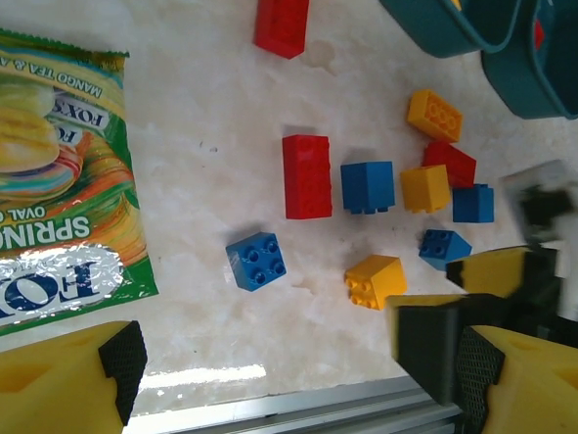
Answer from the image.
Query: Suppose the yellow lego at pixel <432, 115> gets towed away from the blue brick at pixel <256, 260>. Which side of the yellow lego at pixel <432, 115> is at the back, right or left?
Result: Left
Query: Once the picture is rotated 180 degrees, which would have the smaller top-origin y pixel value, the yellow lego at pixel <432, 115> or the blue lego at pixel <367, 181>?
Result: The blue lego
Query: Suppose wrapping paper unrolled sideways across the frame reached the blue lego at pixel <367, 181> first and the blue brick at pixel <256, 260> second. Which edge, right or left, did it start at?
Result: Right
